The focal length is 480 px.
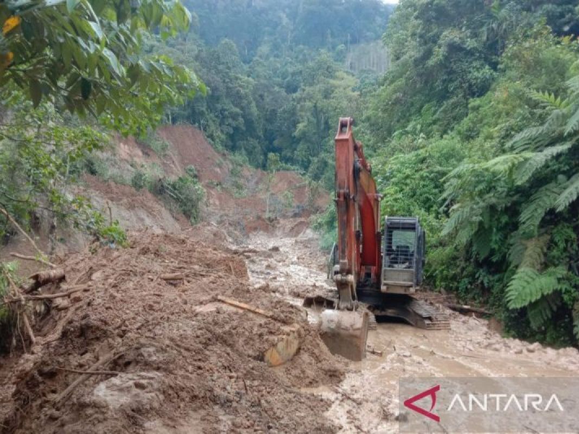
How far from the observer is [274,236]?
29.7 metres

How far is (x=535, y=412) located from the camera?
5.10 meters

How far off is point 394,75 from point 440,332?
62.3ft

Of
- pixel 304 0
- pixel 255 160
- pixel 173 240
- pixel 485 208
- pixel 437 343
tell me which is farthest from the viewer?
pixel 304 0

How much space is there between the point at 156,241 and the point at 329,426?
26.9 ft

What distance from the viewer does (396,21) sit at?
91.1 ft

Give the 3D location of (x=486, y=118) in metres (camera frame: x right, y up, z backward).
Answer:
(6.52, 3.26, -15.61)

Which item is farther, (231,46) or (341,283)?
(231,46)

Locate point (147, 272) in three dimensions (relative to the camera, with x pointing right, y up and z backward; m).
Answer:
(-2.48, -0.97, -8.38)

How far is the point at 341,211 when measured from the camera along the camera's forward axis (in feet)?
22.3

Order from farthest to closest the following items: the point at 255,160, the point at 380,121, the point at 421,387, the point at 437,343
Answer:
the point at 255,160 > the point at 380,121 > the point at 437,343 > the point at 421,387

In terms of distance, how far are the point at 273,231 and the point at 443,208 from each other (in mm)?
18720

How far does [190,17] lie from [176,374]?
3.11 meters

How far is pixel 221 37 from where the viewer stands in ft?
232

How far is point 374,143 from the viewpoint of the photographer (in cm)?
2511

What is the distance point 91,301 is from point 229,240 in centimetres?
1734

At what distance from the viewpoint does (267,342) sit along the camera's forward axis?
5.58 m

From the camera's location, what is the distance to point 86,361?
16.2 ft

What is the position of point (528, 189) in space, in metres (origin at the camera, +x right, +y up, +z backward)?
(4.85, 0.57, -9.54)

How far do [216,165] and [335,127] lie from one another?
430 inches

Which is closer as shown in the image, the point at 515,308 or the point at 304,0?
the point at 515,308

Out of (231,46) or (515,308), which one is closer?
(515,308)

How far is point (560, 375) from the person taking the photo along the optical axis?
649 centimetres
